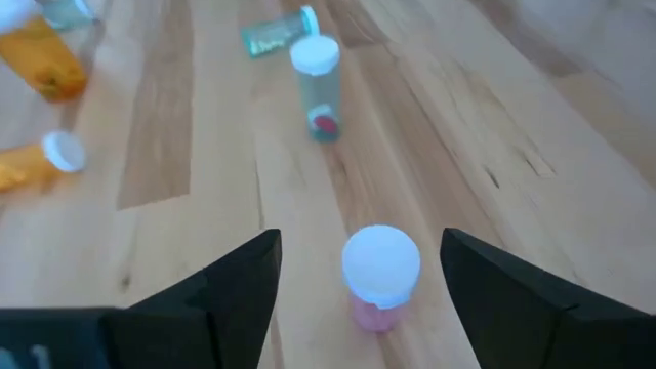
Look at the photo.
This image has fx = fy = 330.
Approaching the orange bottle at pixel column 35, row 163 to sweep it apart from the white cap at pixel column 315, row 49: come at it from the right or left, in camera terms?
right

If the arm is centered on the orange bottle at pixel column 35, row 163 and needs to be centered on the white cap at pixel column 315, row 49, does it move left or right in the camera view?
right

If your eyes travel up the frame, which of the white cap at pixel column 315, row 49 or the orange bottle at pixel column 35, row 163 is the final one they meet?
the white cap

